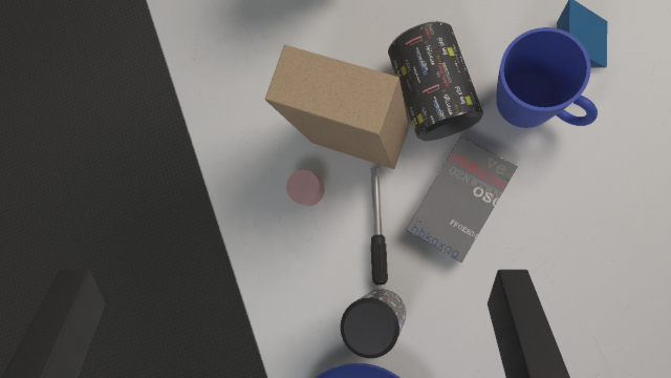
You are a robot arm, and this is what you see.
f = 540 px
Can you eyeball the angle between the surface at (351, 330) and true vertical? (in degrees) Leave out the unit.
90

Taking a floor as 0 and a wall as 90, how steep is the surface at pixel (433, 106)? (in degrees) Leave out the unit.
20

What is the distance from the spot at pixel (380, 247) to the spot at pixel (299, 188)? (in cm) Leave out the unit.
11

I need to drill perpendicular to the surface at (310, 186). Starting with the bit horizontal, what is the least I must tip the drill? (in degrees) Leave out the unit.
90

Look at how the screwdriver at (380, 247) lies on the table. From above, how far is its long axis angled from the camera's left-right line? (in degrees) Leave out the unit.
88

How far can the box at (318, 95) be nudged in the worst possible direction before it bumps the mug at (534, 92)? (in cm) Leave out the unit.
9

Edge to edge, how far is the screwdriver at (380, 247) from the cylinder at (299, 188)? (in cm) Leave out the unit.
6

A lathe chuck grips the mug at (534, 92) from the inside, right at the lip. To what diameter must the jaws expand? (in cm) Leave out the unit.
7

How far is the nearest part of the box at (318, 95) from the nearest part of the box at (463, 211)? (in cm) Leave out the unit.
5

